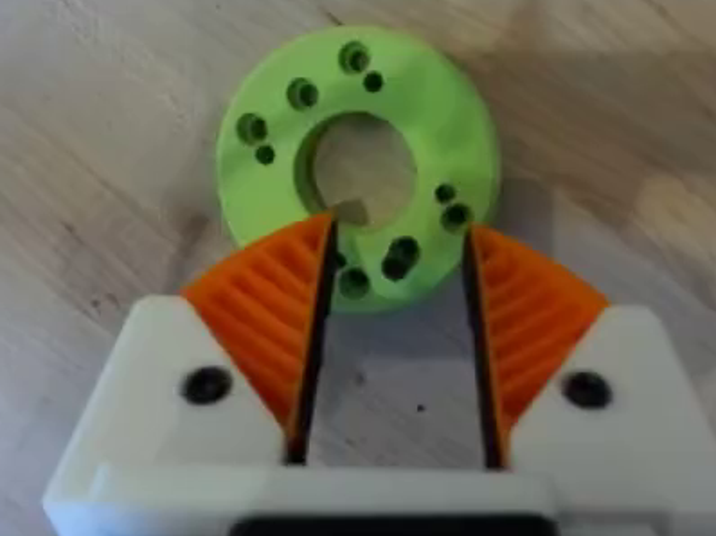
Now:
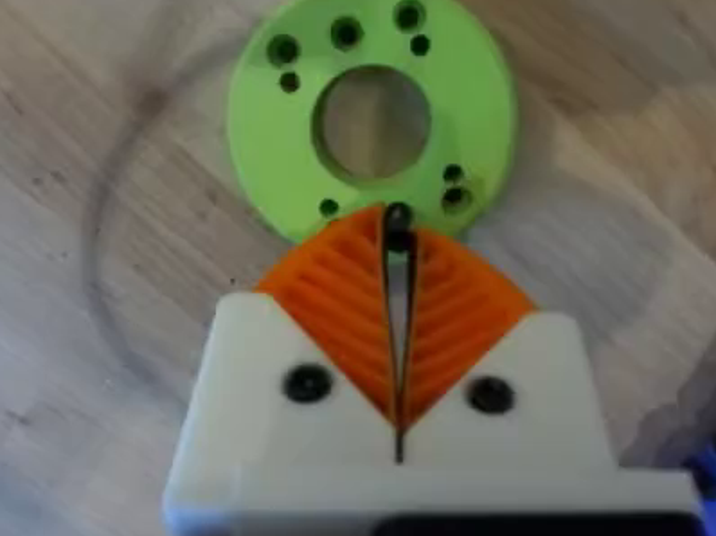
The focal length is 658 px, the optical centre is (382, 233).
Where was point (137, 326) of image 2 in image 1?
hidden
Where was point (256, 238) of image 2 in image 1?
hidden
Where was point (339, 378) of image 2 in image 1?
moved
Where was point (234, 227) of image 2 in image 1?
hidden
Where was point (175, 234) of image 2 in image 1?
hidden
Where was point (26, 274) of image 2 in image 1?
[85, 390]
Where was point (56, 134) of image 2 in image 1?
[110, 259]
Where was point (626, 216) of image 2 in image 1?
[671, 314]
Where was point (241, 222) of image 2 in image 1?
hidden
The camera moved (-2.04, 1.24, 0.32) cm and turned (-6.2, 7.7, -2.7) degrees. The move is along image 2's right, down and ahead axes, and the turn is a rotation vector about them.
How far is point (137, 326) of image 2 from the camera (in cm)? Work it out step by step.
In image 1: hidden, so can't triangulate
Depth by eye ~ 23.6 cm
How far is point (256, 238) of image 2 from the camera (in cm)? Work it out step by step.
In image 1: hidden, so can't triangulate
Depth by eye ~ 23.1 cm
